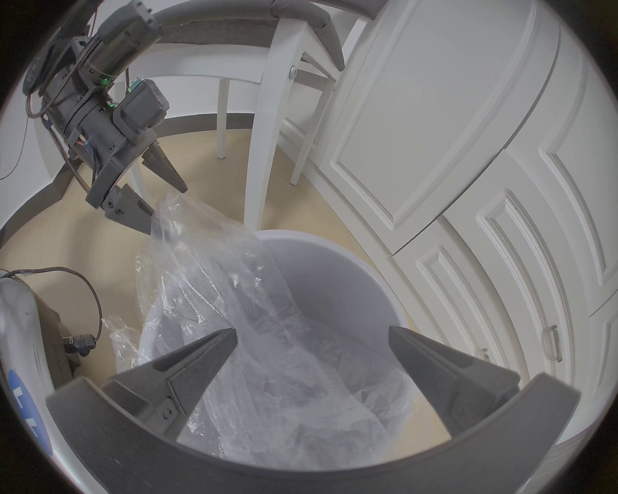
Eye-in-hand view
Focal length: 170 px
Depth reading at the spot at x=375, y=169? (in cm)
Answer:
40.1
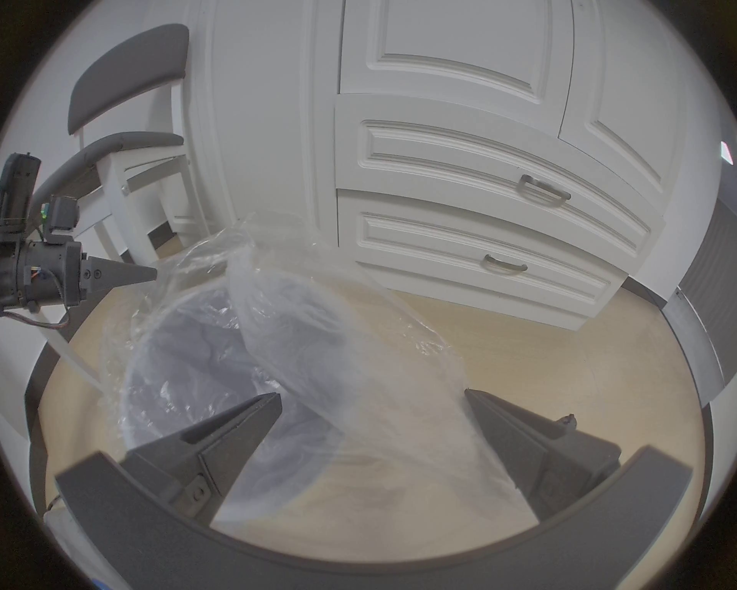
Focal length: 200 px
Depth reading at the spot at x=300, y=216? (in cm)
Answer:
45.7
